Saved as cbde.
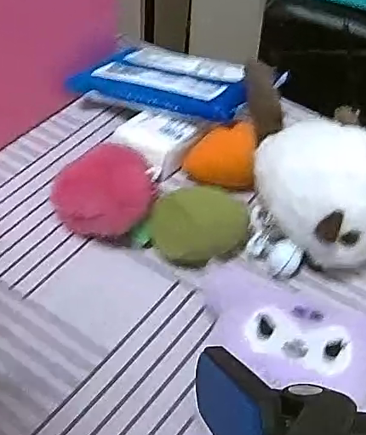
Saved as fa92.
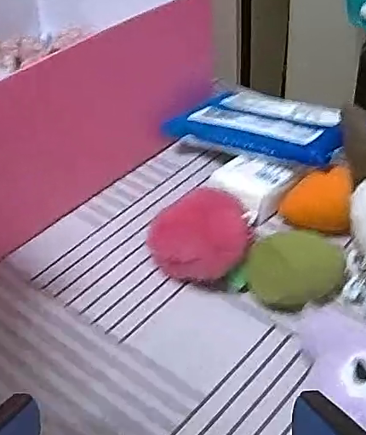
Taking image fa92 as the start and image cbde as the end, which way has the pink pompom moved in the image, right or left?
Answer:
Left.
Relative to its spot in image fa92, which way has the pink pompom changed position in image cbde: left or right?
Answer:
Left.
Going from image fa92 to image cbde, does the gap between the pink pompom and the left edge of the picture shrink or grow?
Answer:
Shrink.
